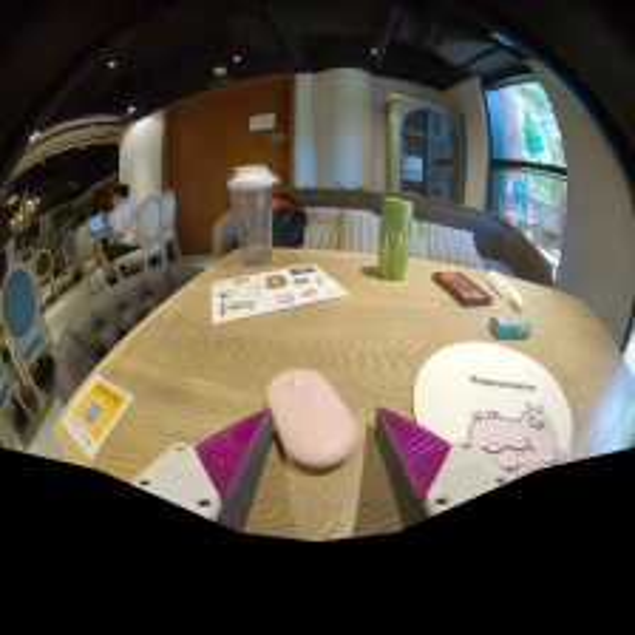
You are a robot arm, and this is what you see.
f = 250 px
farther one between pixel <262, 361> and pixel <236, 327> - pixel <236, 327>
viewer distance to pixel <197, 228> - 299 cm
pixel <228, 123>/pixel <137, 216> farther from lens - pixel <228, 123>
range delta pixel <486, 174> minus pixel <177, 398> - 143 cm
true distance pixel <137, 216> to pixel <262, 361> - 254 cm
